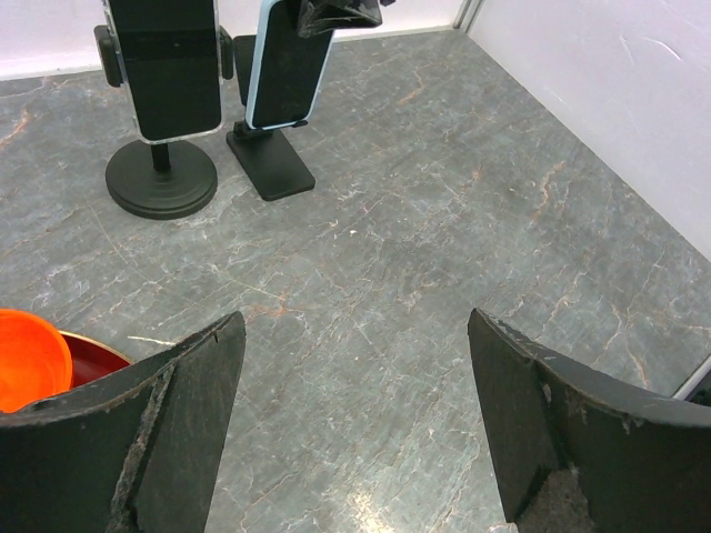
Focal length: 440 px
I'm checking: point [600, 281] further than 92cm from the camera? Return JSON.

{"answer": false}

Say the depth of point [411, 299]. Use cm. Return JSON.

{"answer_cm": 47.9}

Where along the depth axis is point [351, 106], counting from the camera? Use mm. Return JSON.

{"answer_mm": 639}

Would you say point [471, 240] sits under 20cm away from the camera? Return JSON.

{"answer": false}

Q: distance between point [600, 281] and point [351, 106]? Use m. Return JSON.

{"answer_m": 0.424}

